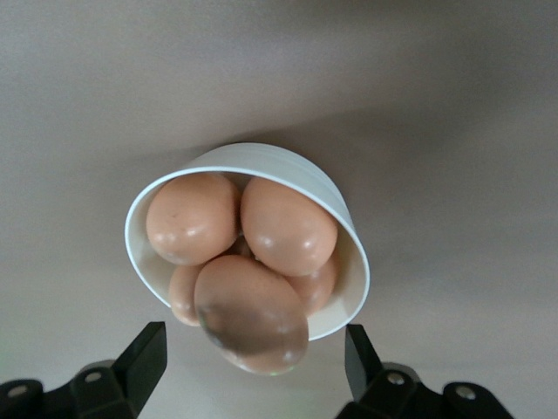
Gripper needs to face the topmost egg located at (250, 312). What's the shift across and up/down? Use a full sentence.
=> Centering the claw on the topmost egg located at (250, 312) means moving it 0.3 cm to the left and 1.7 cm up.
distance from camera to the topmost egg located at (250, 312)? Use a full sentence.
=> The topmost egg located at (250, 312) is at a depth of 14.7 cm.
